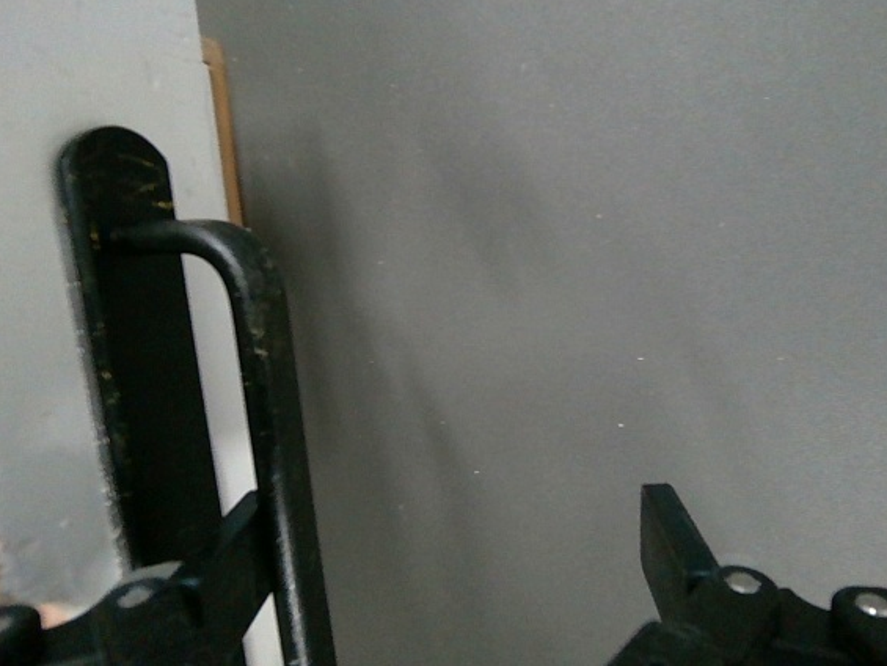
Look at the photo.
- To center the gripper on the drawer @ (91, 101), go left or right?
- It's left for the drawer @ (91, 101).
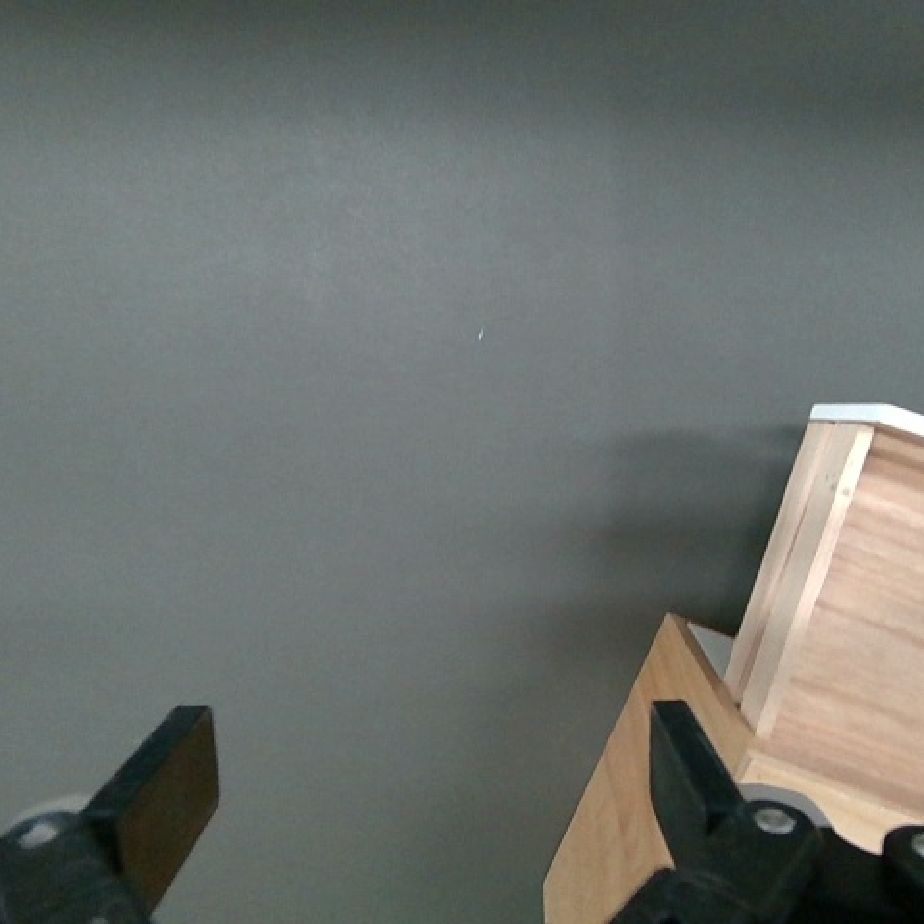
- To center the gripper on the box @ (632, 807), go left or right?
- It's right for the box @ (632, 807).
